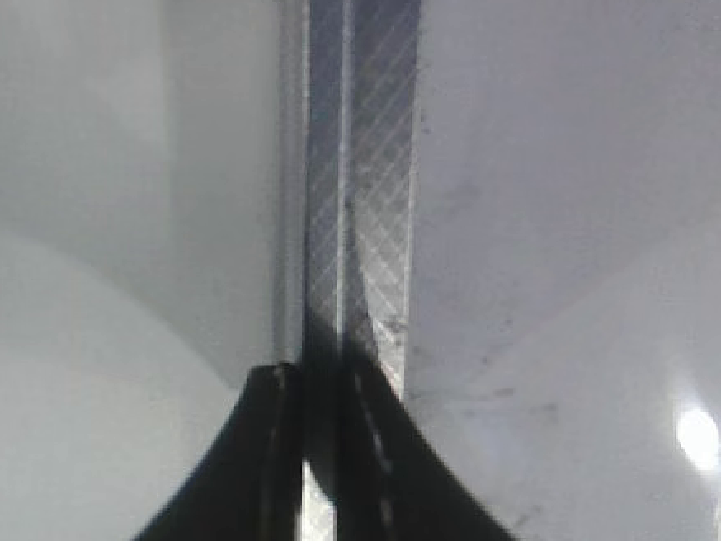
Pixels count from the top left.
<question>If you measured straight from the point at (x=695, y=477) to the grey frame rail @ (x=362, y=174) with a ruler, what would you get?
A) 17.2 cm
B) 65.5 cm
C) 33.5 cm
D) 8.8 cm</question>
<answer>D</answer>
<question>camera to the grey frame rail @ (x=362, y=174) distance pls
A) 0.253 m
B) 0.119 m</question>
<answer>B</answer>
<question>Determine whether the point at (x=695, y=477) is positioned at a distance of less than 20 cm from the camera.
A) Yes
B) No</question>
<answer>A</answer>
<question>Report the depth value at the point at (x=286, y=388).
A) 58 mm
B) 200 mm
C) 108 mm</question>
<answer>C</answer>
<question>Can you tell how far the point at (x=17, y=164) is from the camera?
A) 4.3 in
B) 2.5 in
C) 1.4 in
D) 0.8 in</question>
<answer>A</answer>
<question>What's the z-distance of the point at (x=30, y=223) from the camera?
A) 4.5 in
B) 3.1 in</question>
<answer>A</answer>
